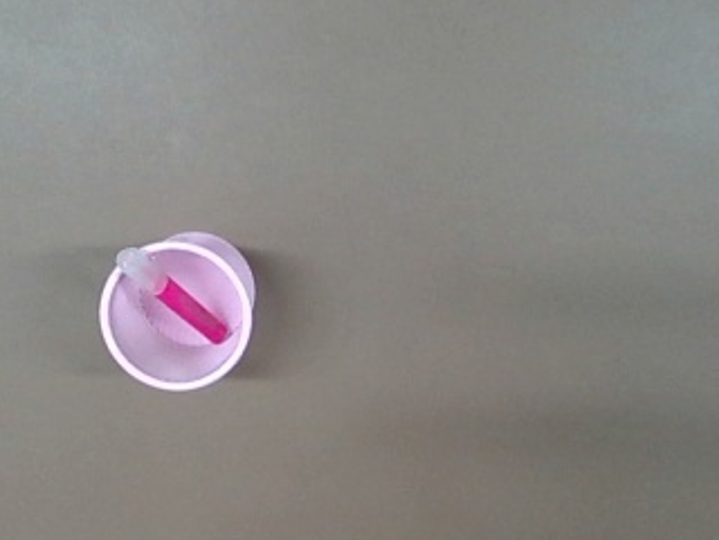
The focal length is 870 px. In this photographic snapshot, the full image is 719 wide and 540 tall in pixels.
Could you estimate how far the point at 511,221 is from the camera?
607mm

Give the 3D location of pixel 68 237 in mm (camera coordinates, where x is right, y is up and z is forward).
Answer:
(-201, 23, 594)

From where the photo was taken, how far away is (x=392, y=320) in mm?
612

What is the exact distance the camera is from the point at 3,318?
598 millimetres

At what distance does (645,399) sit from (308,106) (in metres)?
0.312

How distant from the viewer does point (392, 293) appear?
60.9 cm

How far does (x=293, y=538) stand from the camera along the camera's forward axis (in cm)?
62.9

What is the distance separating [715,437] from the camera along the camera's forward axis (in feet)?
2.078

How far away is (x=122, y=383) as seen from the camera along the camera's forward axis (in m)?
0.608

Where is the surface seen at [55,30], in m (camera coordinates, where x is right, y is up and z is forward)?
(-0.200, 0.157, 0.576)

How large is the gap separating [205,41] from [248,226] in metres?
0.123

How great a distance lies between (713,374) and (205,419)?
0.361 metres

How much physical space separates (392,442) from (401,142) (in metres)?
0.209

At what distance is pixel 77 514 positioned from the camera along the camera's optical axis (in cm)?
61.9

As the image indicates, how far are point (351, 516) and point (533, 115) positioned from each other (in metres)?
0.307

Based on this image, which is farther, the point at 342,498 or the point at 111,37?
the point at 342,498

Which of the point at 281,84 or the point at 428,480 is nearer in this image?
the point at 281,84

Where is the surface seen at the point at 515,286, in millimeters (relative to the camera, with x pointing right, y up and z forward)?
(107, -13, 613)

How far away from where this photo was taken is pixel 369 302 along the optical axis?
1.999 ft

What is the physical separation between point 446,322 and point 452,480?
0.117m
